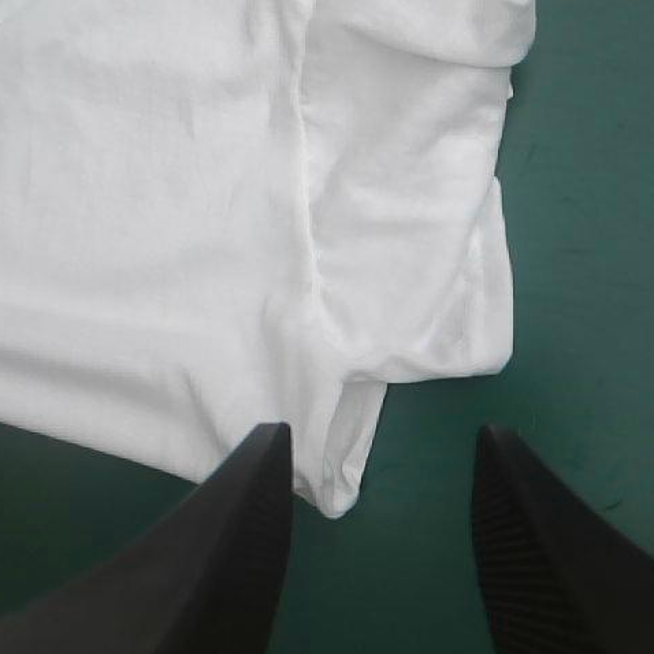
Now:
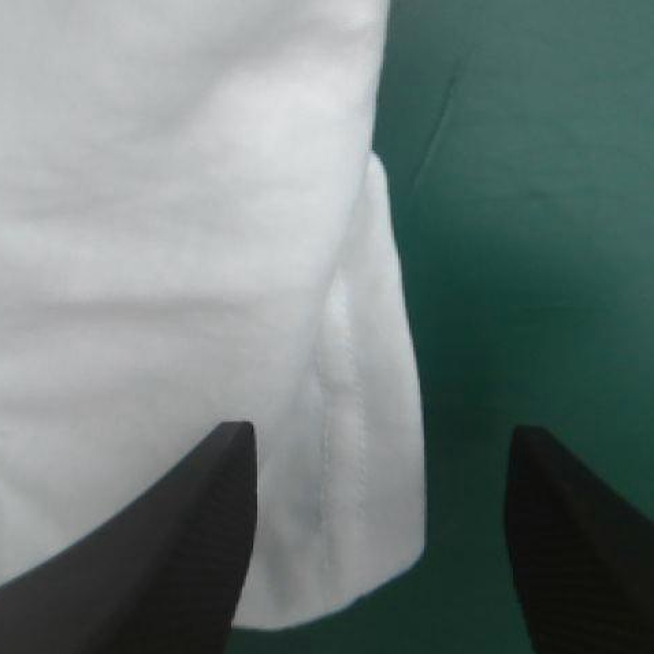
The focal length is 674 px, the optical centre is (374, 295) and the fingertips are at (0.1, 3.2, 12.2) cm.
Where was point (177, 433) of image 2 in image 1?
[402, 285]
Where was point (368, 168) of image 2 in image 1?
[492, 181]
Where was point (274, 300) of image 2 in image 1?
[450, 224]
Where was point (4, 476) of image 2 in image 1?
[321, 305]
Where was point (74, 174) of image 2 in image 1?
[384, 167]
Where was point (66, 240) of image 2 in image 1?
[374, 194]
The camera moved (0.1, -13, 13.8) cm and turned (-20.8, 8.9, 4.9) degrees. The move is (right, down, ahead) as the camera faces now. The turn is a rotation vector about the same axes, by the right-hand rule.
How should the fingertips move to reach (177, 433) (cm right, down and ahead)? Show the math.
In image 1: (402, 285)
Lens distortion: small
Without the rotation = (402, 285) rotated by (20.8, -8.9, -4.9) degrees = (282, 29)
Disparity in y = 29 − 433 = -404 px
Pixels from centre = 29 − 295 = -266 px
Depth = (focal length × move down − pixels from centre × move ahead) ÷ disparity = (674 × (-13) − (-266) × 13.8) ÷ (-404) = (-8762 − (-3670.8)) ÷ (-404) = -5091.2 ÷ (-404) = 12.6 cm
Right of the camera = (x − centre x) × depth ÷ focal length = (177 − 374) × 12.6 ÷ 674 = -3.7 cm
Down from the camera = (y − centre y) × depth ÷ focal length = (433 − 295) × 12.6 ÷ 674 = 2.6 cm
From the fingertips = (right, down, depth) − fingertips = (-3.7, 2.6, 12.6) − (0.1, 3.2, 12.2) = (-3.8, -0.6, 0.4) cm
Is that point where the fingertips would close? maybe
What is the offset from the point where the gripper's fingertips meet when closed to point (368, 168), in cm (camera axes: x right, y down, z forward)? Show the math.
In image 1: (492, 181)
Lens distortion: small
Without the rotation = (492, 181) rotated by (20.8, -8.9, -4.9) degrees = (371, -103)
Disparity in y = -103 − 168 = -271 px
Pixels from centre = -103 − 295 = -398 px
Depth = (focal length × move down − pixels from centre × move ahead) ÷ disparity = (674 × (-13) − (-398) × 13.8) ÷ (-271) = (-8762 − (-5492.4)) ÷ (-271) = -3269.6 ÷ (-271) = 12.1 cm
Right of the camera = (x − centre x) × depth ÷ focal length = (368 − 374) × 12.1 ÷ 674 = -0.1 cm
Down from the camera = (y − centre y) × depth ÷ focal length = (168 − 295) × 12.1 ÷ 674 = -2.3 cm
From the fingertips = (right, down, depth) − fingertips = (-0.1, -2.3, 12.1) − (0.1, 3.2, 12.2) = (-0.2, -5.5, -0.1) cm
Is that point where the fingertips would close? no
